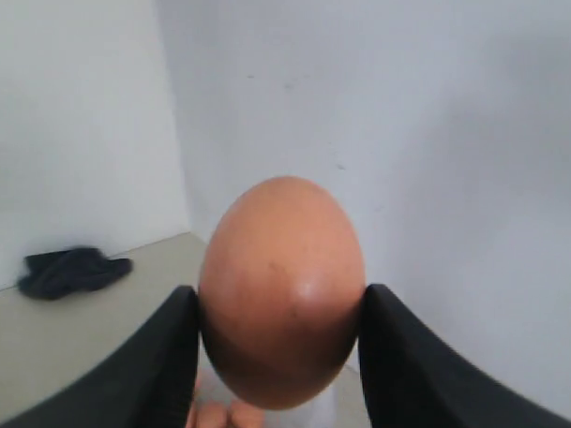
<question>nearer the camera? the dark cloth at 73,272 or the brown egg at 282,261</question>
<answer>Closer: the brown egg</answer>
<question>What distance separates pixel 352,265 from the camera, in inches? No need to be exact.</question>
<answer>That's 4 inches.</answer>
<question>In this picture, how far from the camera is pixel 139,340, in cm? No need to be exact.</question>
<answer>It's about 9 centimetres away.</answer>
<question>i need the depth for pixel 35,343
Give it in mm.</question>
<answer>It's 777 millimetres away.</answer>
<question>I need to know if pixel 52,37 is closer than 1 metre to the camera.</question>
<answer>Yep</answer>
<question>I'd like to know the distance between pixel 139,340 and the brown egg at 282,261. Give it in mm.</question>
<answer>Estimated: 32 millimetres.</answer>
